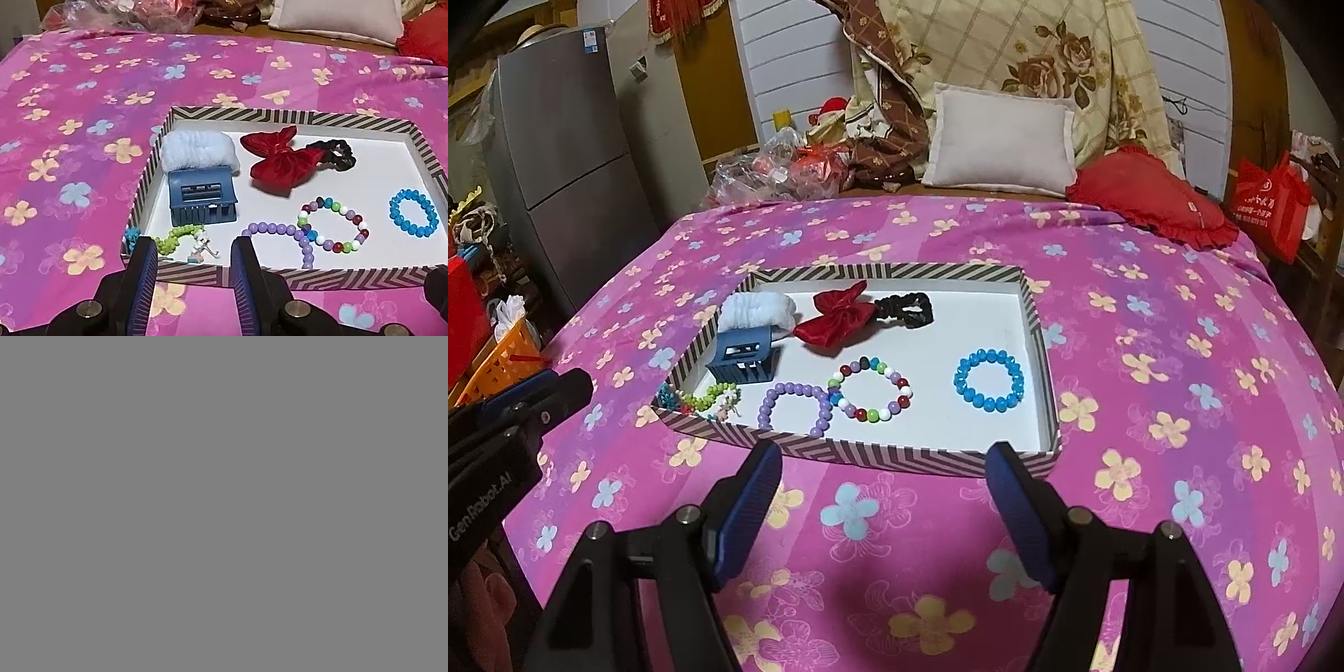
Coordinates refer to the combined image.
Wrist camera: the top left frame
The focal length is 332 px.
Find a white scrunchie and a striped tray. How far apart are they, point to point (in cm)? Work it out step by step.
White scrunchie: at (199, 150), depth ≈ 35.0 cm
Striped tray: at (434, 177), depth ≈ 31.5 cm
Difference across the image ≈ 27.8 cm
Depth difference = 35.0 - 31.5 = 3.5 cm
Distance = √(difference across the image² + depth difference²) = √(27.8² + 3.5²) = 28.0 cm
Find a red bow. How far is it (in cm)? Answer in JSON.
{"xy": [280, 159], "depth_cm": 36.1}
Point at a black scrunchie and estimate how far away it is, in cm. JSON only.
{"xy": [336, 155], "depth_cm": 35.7}
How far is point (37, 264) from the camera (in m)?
0.289
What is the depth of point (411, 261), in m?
0.262
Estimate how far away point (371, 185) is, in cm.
34.4
